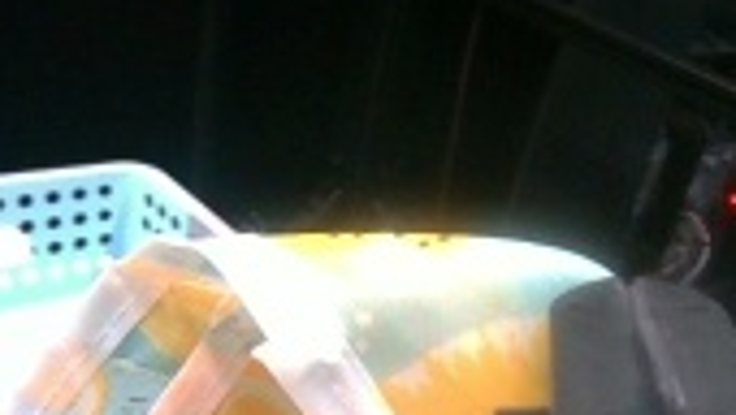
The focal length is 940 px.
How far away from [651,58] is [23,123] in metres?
0.837

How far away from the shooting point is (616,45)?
1.235m

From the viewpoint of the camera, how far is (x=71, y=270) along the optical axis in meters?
0.603

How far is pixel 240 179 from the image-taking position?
5.293 ft

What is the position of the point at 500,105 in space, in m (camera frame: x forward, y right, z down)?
(1.510, 0.213, -0.160)

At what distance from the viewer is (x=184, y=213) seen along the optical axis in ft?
1.872

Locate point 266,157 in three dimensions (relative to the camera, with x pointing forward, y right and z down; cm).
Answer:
(161.7, -15.5, -7.6)

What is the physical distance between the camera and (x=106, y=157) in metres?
1.472

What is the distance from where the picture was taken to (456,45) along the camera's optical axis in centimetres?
152.8

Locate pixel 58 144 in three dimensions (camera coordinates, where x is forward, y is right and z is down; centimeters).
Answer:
(142.6, -41.4, -7.9)

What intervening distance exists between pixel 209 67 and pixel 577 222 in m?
0.648

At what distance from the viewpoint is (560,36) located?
4.311 ft

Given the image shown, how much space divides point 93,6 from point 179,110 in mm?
195

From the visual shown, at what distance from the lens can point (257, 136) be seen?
5.237 ft

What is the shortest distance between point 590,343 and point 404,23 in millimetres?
1478

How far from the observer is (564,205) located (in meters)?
1.598

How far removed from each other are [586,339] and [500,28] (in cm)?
142.0

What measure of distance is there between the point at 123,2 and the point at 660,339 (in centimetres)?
137.7
